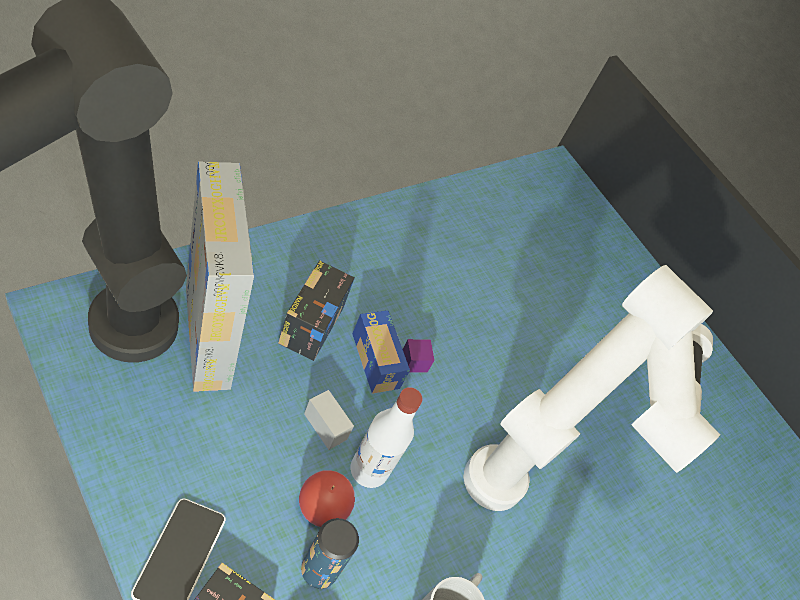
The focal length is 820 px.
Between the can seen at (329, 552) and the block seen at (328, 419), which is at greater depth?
The block
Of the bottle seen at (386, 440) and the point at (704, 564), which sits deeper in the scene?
The point at (704, 564)
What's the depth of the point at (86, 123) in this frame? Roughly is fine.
3 feet
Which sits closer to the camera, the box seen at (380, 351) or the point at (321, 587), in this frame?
The point at (321, 587)
